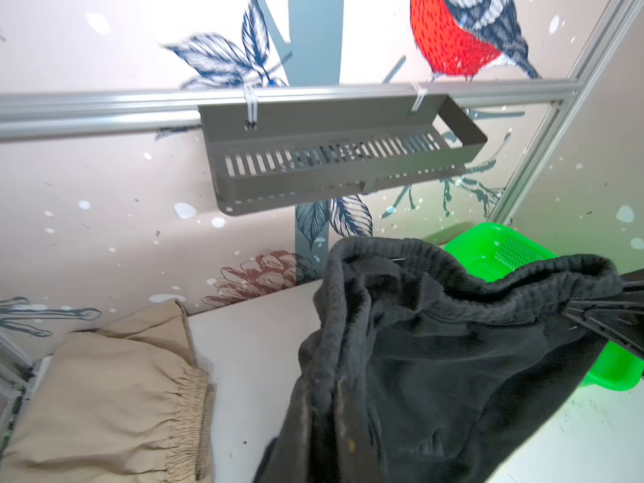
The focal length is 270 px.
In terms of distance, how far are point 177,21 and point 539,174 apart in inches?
34.17

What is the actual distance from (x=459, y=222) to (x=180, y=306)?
77.9 cm

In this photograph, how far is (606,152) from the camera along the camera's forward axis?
1.959ft

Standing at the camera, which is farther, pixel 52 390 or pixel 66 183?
pixel 52 390

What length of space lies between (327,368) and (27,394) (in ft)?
2.334

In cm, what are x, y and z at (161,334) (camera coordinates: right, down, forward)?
(-31.8, 17.1, 53.9)

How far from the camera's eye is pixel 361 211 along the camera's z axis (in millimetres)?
648

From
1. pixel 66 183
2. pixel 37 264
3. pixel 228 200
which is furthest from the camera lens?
pixel 37 264

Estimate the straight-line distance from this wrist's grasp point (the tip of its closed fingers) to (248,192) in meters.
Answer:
0.250

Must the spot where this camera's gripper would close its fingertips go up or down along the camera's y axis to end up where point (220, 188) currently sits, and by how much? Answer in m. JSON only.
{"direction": "up", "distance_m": 0.104}

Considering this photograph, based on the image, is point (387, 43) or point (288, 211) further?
point (288, 211)

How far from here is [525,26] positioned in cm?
50.3

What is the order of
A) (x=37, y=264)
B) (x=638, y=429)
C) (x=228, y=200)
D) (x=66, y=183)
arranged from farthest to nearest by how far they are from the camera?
(x=638, y=429)
(x=37, y=264)
(x=66, y=183)
(x=228, y=200)

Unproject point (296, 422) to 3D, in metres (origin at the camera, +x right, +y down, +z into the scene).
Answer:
(-0.007, 0.045, 0.073)

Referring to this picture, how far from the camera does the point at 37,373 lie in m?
0.511

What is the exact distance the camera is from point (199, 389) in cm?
45.7

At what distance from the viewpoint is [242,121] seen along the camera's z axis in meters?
0.368

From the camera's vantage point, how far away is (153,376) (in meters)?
0.457

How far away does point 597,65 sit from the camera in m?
0.577

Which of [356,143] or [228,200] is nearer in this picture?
[228,200]

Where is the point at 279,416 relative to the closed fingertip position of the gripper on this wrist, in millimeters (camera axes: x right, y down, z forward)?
(-72, 234, 381)

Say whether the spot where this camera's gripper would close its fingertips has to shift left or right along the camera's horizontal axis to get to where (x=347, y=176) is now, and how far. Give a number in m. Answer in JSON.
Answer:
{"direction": "right", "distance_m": 0.035}

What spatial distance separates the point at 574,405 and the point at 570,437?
0.064m

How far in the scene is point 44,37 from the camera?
28.5 cm

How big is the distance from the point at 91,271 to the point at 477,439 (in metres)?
0.582

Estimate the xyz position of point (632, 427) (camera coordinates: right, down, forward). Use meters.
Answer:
(0.566, 0.316, 0.507)

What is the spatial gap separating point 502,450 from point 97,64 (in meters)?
0.531
